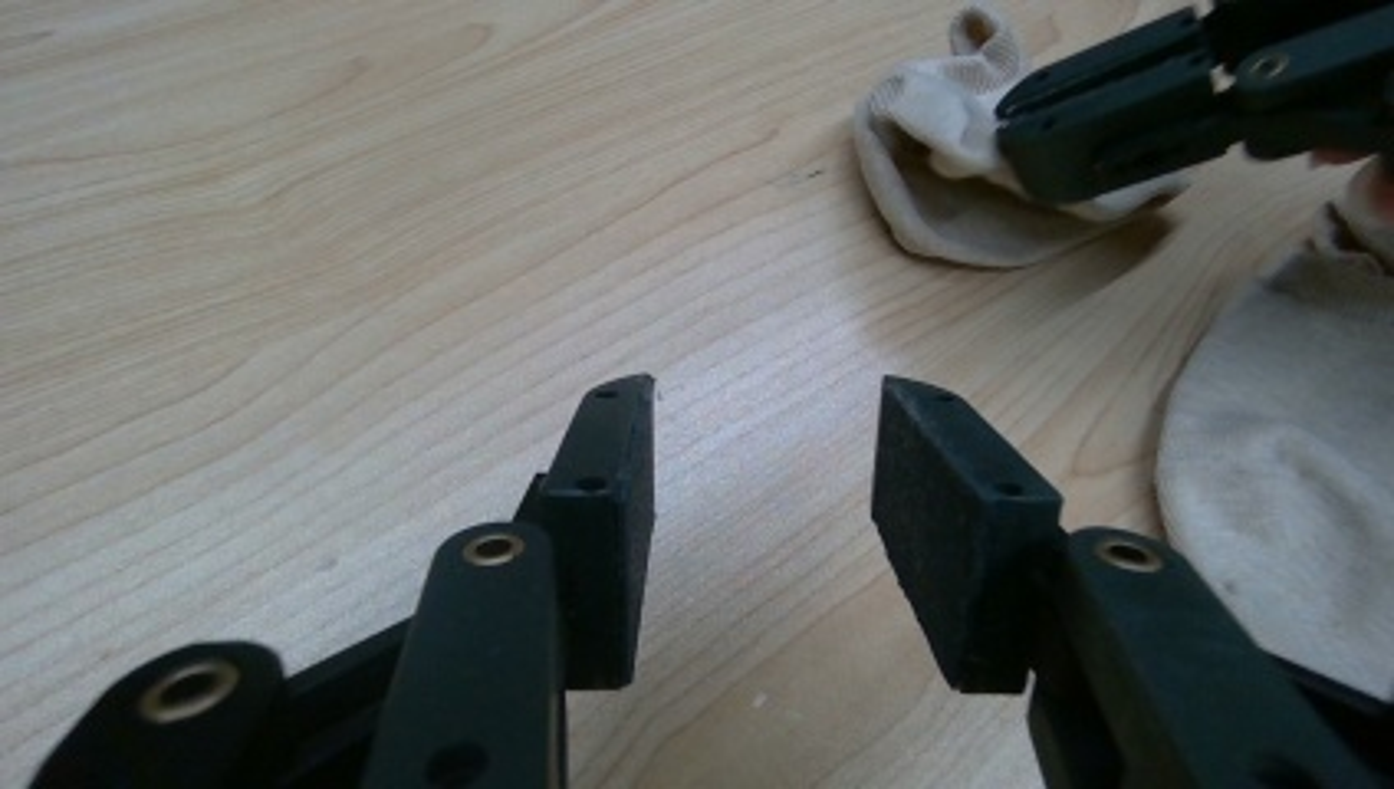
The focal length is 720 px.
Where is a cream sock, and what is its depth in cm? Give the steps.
Pixel: (961, 215)
Edges: (889, 77), (1076, 244)
Size in pixels = √((1076 − 889)² + (244 − 77)²) = 251 px
Actual size ≈ 7.0 cm
Depth = focal length × actual size ÷ size in pixels = 720 × 7.0 ÷ 251 = 20.1 cm
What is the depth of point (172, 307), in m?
0.168
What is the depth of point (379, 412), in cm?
15.7
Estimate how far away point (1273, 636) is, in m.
0.143
